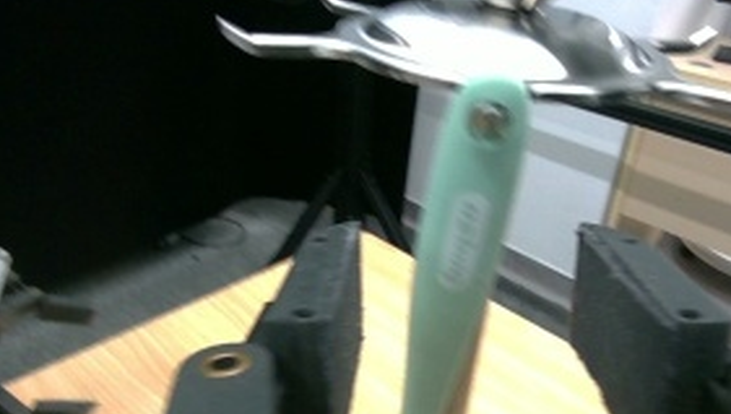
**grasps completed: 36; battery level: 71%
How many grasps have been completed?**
36 grasps

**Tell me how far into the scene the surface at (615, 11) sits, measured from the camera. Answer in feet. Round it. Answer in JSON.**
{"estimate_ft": 4}

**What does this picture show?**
A pale green handle with a shiny metal piece at its top stands between two dark gripper jaws, above a wooden tabletop.

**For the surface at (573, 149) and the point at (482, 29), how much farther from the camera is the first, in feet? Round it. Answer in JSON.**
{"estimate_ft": 5}

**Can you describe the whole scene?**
Two dark gripper jaws are on either side of an upright mint-green handle, with a blurry shiny metal object at the top of the view. Below is a light wooden surface, and behind it are a grey floor, dark tripod-like legs and a very dark area on the left. On the right there are pale panels and what looks like wooden furniture.

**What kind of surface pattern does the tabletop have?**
The tabletop has a light wood-grain pattern.

